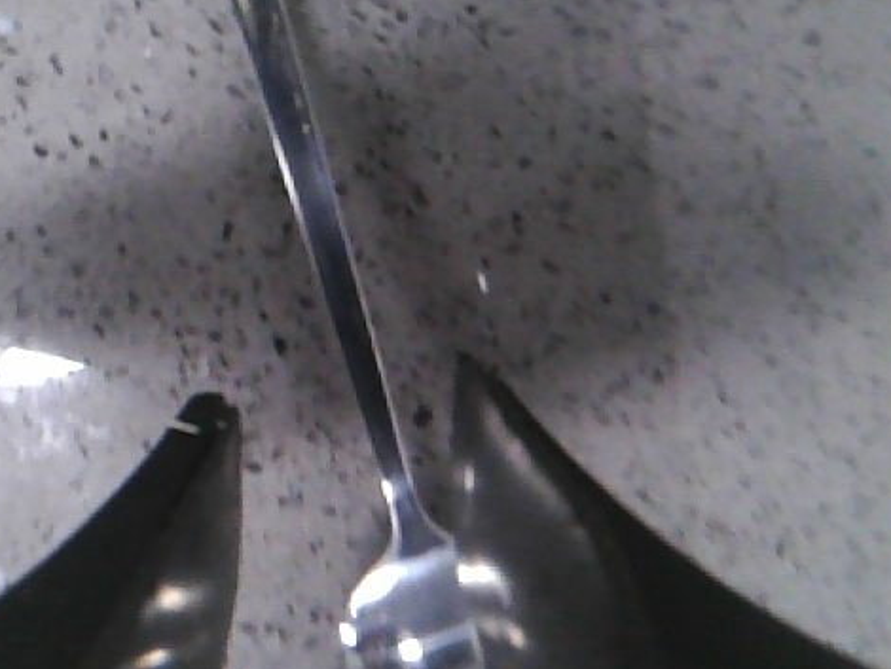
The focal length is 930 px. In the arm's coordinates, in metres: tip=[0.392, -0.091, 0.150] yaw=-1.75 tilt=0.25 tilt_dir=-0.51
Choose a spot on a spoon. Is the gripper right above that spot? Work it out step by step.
Spoon: pixel (406, 628)
Going straight down, the gripper lands at: (338, 369)
Error right in the picture ~ 0.011 m
Error up in the picture ~ -0.047 m
Picture right, in the arm's axes = (cos(yaw), sin(yaw)) = (cos(-1.75), sin(-1.75)) = (-0.178, -0.984)
Picture up, in the arm's axes = (-sin(yaw), cos(yaw)) = (0.984, -0.178)
Move = error right * picture right + error up * picture up = 0.011 * (-0.178, -0.984) + (-0.047) * (0.984, -0.178) = (-0.048, -0.002) m
New position = tip + move = (0.392, -0.091) + (-0.048, -0.002) = (0.344, -0.093) m
Length of the move = sqrt((-0.048)**2 + (-0.002)**2) = 0.048 m
Lined up (within 0.02 m)? 0.048 >= 0.02, so no
